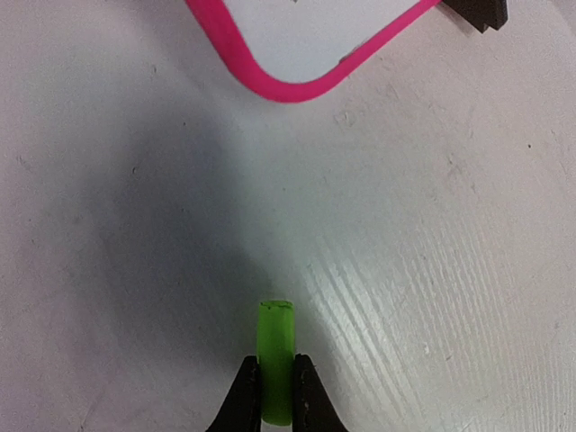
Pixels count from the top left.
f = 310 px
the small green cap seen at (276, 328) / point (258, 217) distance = 37 millimeters
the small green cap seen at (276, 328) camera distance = 86 millimeters
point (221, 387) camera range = 98 millimeters
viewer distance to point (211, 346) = 99 millimeters
